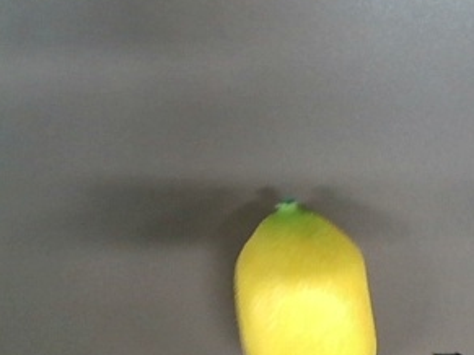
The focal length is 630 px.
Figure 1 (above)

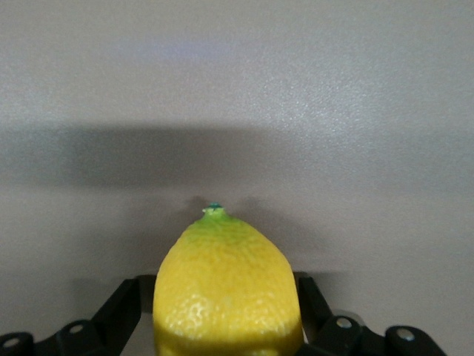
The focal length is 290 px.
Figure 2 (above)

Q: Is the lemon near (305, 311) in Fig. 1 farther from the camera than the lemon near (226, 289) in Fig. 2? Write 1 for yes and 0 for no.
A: 1
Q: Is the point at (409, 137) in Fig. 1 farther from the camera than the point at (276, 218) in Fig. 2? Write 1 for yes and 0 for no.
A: 1
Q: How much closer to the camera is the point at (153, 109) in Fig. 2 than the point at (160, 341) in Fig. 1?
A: 7.5 in
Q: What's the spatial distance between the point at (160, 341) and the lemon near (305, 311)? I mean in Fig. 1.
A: 4.1 in
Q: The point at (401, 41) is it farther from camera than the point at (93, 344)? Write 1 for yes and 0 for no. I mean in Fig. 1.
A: 0
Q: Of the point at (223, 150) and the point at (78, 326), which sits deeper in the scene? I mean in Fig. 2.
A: The point at (223, 150)
